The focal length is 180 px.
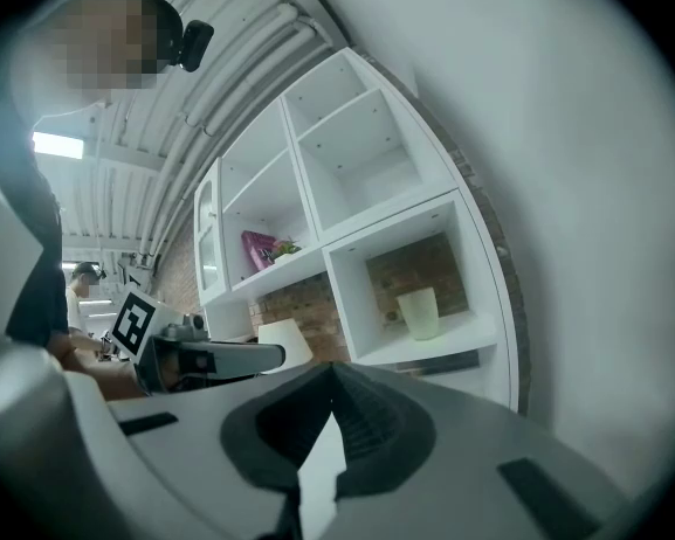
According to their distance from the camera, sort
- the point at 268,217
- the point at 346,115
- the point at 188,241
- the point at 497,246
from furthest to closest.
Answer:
the point at 188,241 → the point at 268,217 → the point at 497,246 → the point at 346,115

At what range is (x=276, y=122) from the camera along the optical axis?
0.580 m

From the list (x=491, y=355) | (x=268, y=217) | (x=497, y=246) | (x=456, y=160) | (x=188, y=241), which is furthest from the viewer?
(x=188, y=241)

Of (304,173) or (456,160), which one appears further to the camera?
(456,160)

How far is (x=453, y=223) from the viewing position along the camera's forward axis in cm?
32.2

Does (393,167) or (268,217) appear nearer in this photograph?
(393,167)

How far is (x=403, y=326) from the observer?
487 mm

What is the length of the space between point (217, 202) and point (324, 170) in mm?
453

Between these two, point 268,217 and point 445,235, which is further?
point 268,217

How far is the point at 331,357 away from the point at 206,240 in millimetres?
752

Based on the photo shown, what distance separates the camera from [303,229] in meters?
0.703

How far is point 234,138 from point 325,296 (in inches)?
56.44

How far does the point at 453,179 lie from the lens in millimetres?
251

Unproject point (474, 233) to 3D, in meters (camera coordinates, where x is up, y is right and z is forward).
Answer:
(0.060, 0.216, 0.238)

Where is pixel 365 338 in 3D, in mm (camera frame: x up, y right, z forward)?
(-154, 64, 379)

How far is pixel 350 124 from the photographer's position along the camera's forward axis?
407 millimetres

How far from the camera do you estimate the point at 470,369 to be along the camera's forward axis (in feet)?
1.287

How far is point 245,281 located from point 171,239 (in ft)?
8.555

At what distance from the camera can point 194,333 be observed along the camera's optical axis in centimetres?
16.6

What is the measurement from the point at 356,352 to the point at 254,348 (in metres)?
0.240

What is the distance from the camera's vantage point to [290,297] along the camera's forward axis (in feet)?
2.706

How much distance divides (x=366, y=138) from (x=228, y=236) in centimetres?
59.0

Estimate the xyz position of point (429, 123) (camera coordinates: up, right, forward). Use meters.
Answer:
(0.574, 0.361, 0.534)
